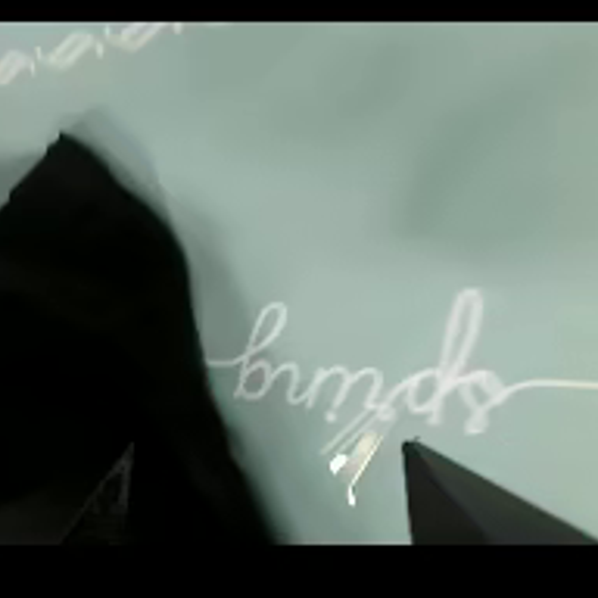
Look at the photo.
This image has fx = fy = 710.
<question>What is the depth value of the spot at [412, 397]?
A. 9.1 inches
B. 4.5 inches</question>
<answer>A</answer>
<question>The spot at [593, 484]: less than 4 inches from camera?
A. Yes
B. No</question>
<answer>B</answer>
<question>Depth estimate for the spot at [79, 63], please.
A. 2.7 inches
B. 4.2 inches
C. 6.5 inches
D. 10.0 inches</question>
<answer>D</answer>
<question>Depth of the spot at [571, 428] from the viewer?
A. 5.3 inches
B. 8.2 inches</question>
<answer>B</answer>
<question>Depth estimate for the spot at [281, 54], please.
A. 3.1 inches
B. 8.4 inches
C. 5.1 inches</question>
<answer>B</answer>
